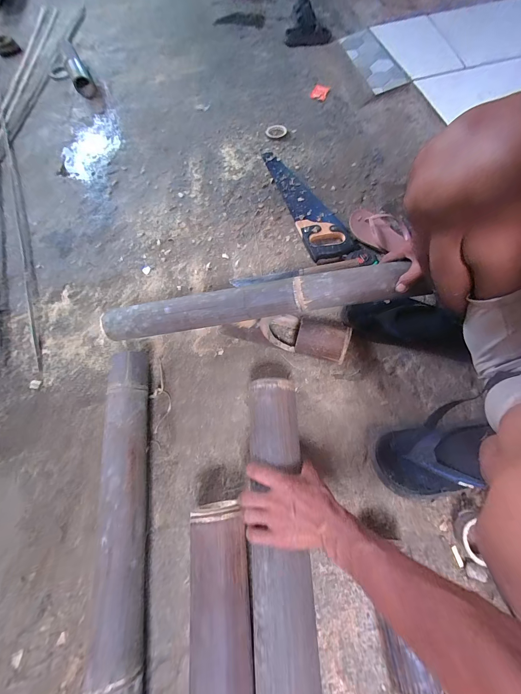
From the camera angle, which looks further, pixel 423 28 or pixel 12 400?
pixel 423 28

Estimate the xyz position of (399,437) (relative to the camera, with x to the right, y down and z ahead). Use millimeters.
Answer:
(256, 159, 507)

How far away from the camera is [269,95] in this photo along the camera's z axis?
0.927 metres

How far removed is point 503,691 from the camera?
0.216 m

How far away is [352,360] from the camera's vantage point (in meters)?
0.596

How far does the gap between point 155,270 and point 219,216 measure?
239 millimetres

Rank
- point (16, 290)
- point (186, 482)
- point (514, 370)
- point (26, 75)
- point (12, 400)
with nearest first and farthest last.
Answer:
point (514, 370), point (186, 482), point (12, 400), point (16, 290), point (26, 75)

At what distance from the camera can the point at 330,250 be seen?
65.2 cm

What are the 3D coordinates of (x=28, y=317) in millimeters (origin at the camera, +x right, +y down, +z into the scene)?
(-563, -81, 735)

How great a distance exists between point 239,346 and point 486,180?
0.520 m

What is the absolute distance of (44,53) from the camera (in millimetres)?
1089

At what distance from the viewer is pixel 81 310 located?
73.1 centimetres

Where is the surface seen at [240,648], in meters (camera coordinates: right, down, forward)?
(-0.021, 0.395, 0.424)

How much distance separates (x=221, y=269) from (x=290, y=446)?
459 millimetres

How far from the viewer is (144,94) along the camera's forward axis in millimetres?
990

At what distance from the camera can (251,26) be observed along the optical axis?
1.049 m

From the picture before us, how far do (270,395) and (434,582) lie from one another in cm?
30.6

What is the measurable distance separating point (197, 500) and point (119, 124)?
47.29 inches

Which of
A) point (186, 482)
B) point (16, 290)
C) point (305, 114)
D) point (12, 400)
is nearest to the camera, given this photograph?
point (186, 482)

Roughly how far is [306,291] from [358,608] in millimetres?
514

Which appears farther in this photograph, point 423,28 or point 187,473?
point 423,28

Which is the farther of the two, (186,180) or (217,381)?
(186,180)

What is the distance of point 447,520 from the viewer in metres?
0.494
